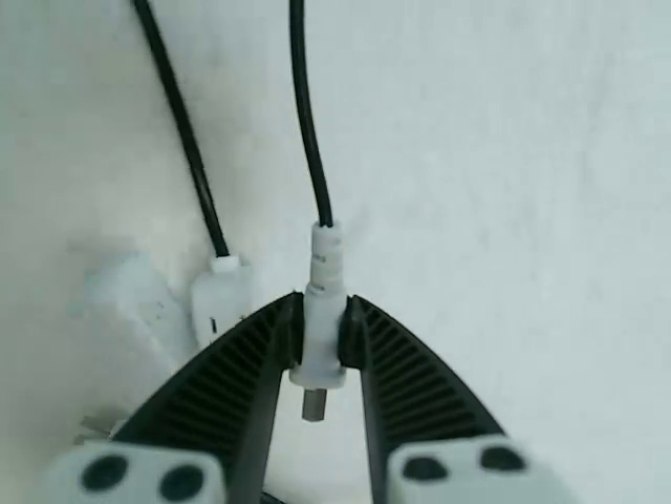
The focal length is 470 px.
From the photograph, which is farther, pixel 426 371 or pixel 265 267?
pixel 265 267

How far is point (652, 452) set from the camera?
22.6 centimetres

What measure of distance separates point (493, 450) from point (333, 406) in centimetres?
14.9

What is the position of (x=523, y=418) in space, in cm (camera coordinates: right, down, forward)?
(8.3, 7.7, 21.9)

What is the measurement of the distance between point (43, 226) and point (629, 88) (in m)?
0.228

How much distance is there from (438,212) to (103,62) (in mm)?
133

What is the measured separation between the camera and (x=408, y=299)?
0.653 feet

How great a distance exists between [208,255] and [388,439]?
0.128 meters

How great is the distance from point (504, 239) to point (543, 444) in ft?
0.350

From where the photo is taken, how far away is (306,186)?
0.182 metres

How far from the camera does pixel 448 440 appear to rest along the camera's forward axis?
0.277ft

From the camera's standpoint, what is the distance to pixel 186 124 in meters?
0.171

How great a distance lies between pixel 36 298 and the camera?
0.665ft

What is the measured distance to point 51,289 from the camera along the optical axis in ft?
0.658

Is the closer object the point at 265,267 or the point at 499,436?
the point at 499,436

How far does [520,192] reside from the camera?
182mm

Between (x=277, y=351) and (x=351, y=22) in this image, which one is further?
(x=351, y=22)

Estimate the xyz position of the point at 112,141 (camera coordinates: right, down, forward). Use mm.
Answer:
(-87, -41, 177)

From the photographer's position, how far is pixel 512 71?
166 mm

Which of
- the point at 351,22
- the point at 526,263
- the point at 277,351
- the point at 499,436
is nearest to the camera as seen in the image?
the point at 499,436

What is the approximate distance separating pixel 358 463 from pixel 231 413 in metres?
0.159

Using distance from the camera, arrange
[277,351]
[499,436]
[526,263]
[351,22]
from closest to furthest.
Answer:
[499,436] < [277,351] < [351,22] < [526,263]

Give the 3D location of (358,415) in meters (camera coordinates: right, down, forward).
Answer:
(0.006, 0.076, 0.221)
